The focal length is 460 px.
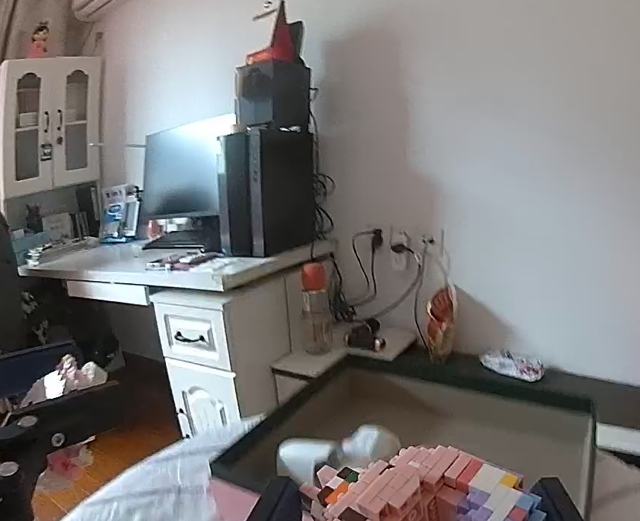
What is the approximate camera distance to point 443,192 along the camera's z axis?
4.444ft

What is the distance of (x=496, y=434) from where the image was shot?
420 millimetres

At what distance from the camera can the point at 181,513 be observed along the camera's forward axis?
33.8 cm

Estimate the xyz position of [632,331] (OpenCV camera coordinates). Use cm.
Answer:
(89.0, 16.6, 109.1)

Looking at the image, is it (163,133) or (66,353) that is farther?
(163,133)

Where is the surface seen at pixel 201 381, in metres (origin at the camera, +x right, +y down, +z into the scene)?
(-0.347, 0.328, 1.255)

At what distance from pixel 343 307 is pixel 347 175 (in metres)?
0.445

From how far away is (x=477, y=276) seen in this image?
1.332 meters

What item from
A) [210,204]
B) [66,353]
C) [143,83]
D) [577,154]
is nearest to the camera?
[66,353]

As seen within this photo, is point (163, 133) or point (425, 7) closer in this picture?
point (425, 7)

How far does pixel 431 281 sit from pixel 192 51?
1.427m

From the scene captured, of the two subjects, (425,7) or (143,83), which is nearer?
(425,7)

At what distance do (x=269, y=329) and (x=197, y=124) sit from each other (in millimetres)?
848

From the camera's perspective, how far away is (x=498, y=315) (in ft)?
4.307

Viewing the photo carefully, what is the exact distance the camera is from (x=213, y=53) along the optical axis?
176.7cm

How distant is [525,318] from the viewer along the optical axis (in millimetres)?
1266

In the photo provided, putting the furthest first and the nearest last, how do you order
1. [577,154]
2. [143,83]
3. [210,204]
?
[143,83] > [210,204] > [577,154]

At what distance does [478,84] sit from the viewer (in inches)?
49.03

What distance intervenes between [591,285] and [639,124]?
500 millimetres

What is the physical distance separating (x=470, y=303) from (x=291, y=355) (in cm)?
57.0

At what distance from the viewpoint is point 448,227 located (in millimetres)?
1360

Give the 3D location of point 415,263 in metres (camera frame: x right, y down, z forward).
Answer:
(0.297, 0.007, 1.423)

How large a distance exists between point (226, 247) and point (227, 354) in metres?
0.356
